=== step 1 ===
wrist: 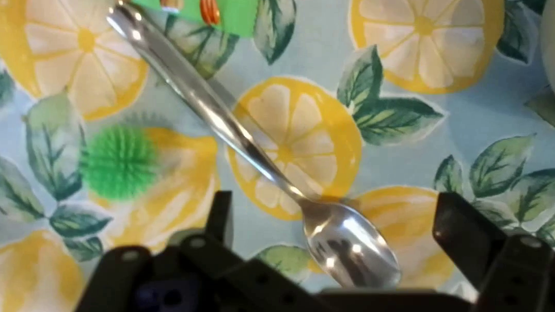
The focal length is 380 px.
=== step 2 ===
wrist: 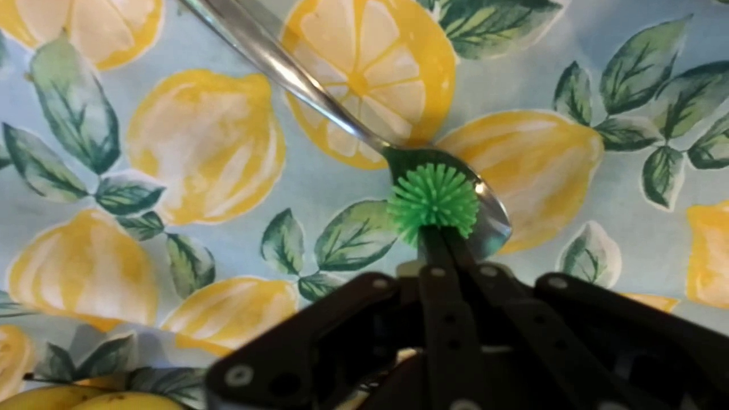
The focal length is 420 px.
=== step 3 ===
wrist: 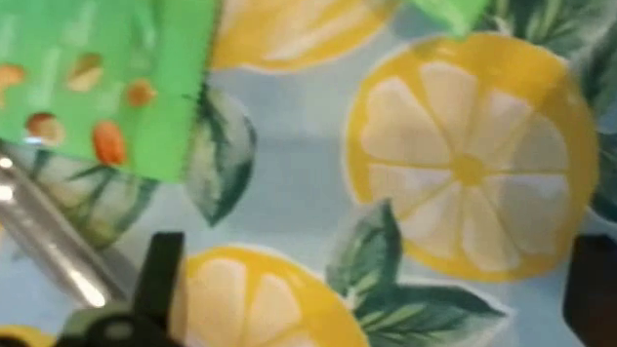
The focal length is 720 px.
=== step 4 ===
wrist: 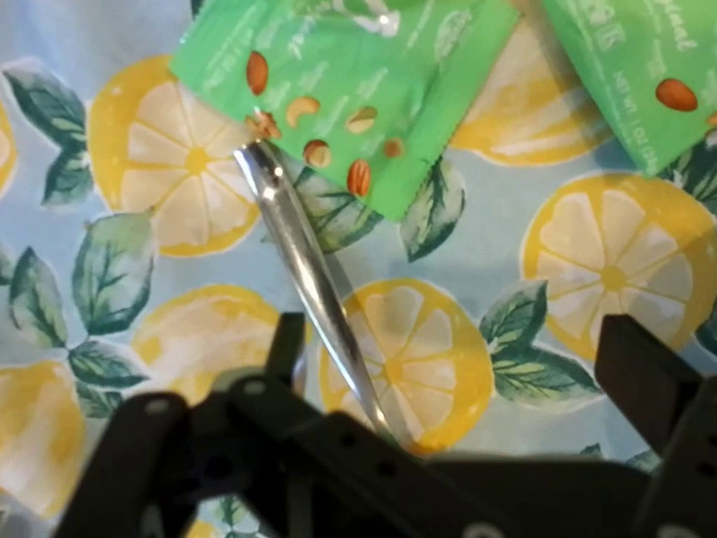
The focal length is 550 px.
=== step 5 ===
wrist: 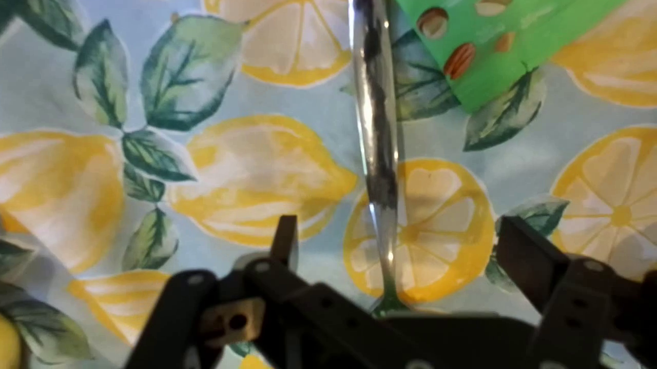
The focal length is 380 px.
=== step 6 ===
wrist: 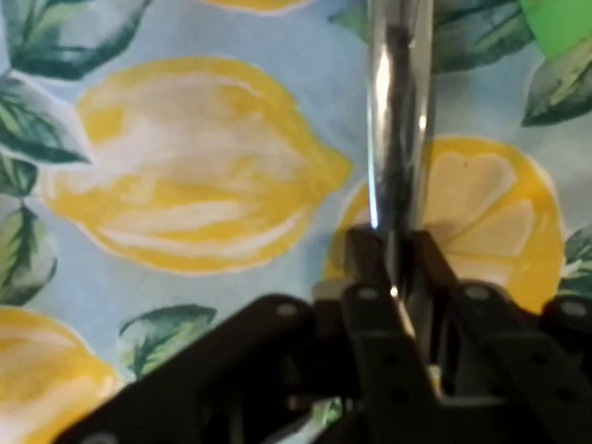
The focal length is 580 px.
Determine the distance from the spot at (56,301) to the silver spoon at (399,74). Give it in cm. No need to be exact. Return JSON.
{"result_cm": 13}
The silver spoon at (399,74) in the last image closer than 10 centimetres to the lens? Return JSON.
{"result": false}
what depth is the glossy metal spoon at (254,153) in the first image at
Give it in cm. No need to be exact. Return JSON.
{"result_cm": 21}
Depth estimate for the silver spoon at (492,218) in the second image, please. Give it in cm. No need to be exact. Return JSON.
{"result_cm": 18}
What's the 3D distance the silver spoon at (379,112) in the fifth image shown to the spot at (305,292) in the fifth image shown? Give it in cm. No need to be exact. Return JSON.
{"result_cm": 9}
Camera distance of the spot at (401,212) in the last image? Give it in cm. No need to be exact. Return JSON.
{"result_cm": 16}
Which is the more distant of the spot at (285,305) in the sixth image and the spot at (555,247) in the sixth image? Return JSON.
{"result": "spot at (555,247) in the sixth image"}
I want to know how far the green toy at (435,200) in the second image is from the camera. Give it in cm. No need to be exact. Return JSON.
{"result_cm": 17}
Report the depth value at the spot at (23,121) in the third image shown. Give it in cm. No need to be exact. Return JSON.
{"result_cm": 20}
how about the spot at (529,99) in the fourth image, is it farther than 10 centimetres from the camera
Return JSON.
{"result": true}
